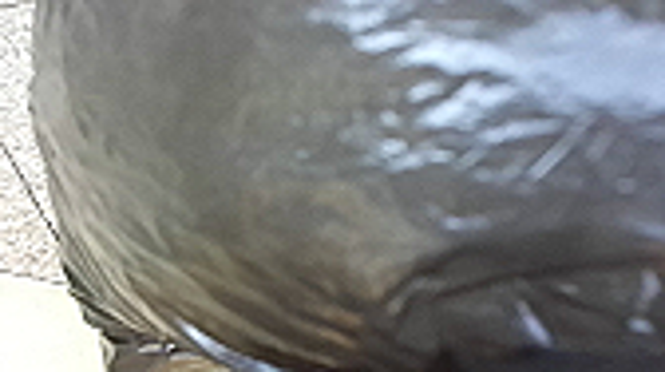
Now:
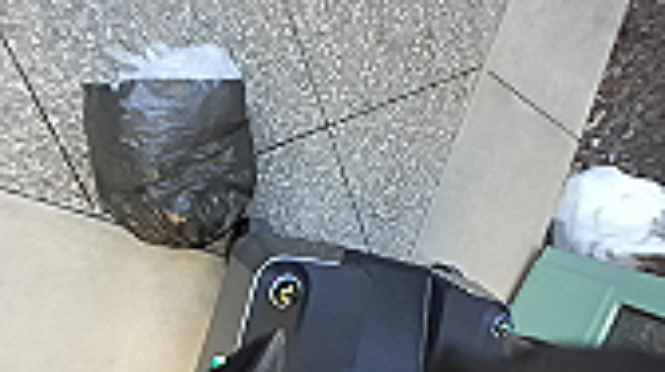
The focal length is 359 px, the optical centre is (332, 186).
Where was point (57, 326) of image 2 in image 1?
out of view
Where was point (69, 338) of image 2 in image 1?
out of view
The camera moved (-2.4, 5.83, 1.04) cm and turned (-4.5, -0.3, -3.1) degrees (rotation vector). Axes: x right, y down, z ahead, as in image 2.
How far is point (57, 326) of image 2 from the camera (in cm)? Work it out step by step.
In image 1: out of view, so can't triangulate
Depth by eye ≈ 70.7 cm
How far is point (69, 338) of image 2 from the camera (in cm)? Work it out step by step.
In image 1: out of view, so can't triangulate
Depth by eye ≈ 71.8 cm
